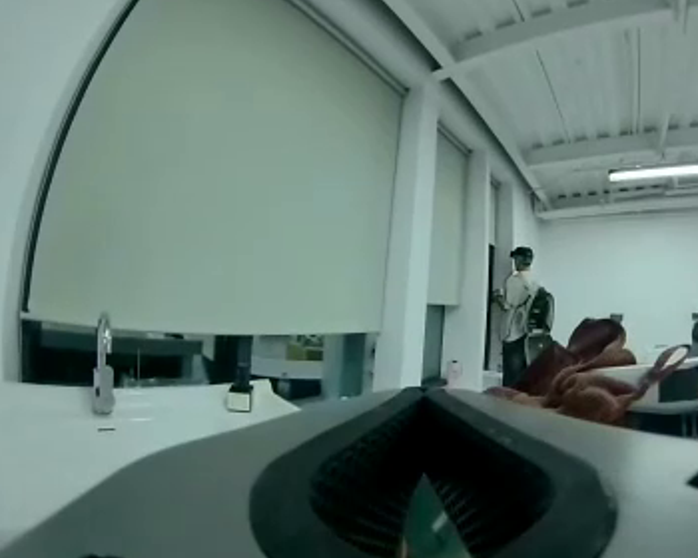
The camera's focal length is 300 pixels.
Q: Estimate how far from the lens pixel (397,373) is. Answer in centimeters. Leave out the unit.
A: 159.4
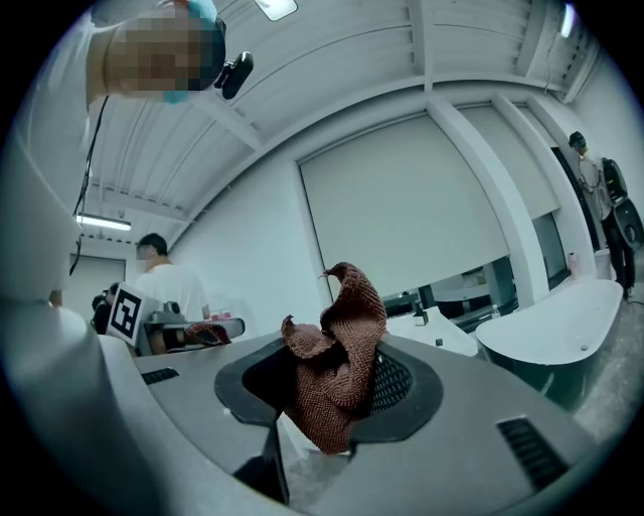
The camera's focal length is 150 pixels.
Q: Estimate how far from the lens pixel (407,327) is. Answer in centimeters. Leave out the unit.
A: 80.9
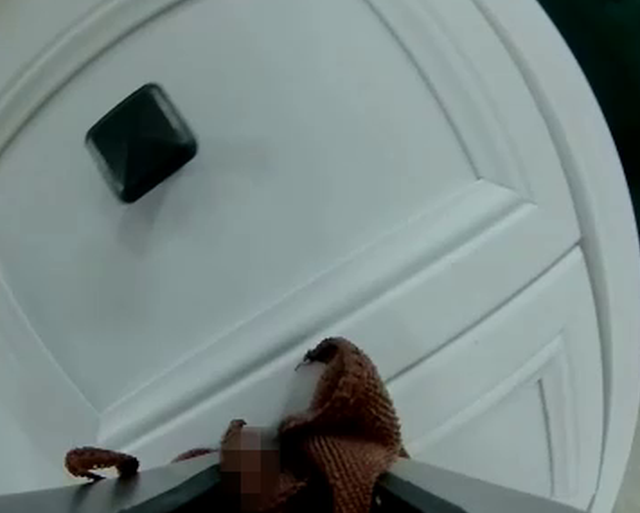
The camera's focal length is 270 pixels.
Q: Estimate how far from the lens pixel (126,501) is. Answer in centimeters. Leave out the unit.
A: 4.2
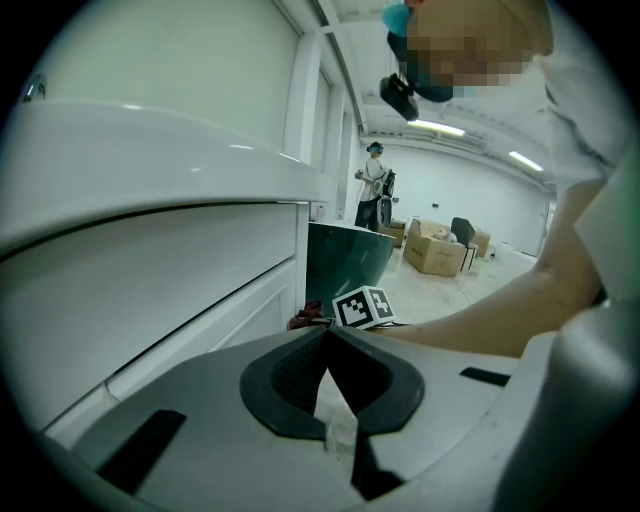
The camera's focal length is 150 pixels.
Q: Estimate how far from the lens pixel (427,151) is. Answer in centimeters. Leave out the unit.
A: 305.9
